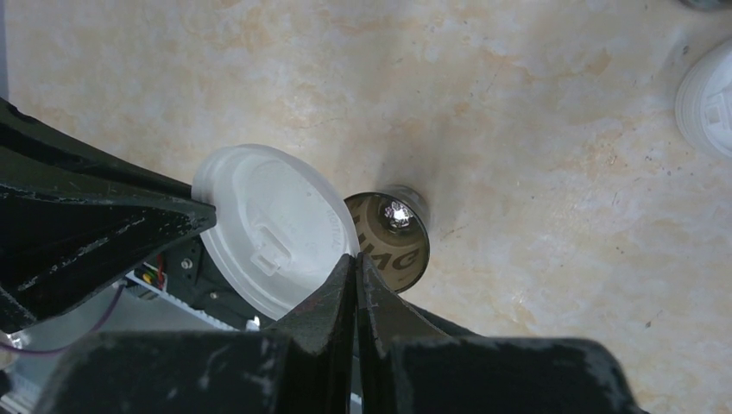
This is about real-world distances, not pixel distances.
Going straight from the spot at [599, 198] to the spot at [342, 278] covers 302 millimetres.
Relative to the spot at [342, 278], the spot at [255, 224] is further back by 70 millimetres.
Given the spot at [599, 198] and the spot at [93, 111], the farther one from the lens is the spot at [93, 111].
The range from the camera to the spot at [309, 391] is 47 millimetres.
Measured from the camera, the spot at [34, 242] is 133 millimetres away.
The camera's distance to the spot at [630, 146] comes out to 307 millimetres.
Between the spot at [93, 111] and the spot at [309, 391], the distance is 568 millimetres.
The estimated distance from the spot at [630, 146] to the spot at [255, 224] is 307 millimetres.
